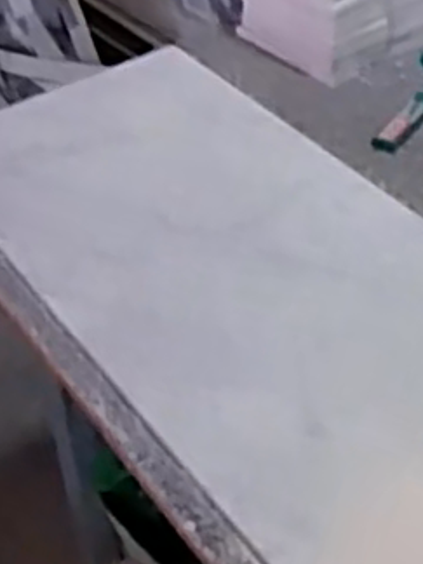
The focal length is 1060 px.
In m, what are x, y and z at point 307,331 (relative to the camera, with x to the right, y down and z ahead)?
(0.071, 0.037, 0.787)

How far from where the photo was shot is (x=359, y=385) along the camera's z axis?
749 millimetres

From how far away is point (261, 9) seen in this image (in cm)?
112.9

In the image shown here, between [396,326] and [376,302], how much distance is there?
29 mm

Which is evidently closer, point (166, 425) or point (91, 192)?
point (166, 425)

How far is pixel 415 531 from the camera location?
0.652m

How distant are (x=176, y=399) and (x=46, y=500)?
3.146 ft

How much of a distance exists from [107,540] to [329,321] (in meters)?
0.729

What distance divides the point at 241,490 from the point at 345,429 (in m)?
0.084

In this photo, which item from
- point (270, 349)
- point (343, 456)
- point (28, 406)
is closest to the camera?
point (343, 456)

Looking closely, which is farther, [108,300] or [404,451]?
[108,300]

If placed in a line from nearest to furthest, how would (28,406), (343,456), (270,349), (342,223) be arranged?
(343,456)
(270,349)
(342,223)
(28,406)

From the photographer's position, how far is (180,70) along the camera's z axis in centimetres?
112.0

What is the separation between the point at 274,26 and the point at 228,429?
53.9 centimetres

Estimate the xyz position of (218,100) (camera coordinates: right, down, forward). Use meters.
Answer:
(0.007, -0.183, 1.061)

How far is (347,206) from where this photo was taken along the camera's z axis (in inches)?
35.78

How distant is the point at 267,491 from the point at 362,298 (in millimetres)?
193

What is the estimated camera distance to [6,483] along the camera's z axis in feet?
5.433

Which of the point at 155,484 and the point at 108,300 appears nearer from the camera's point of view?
the point at 155,484

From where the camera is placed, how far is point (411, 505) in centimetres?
67.0

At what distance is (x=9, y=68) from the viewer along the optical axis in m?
1.952

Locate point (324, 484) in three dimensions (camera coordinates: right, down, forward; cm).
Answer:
(7.3, 13.0, 68.7)

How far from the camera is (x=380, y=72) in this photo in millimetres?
1112
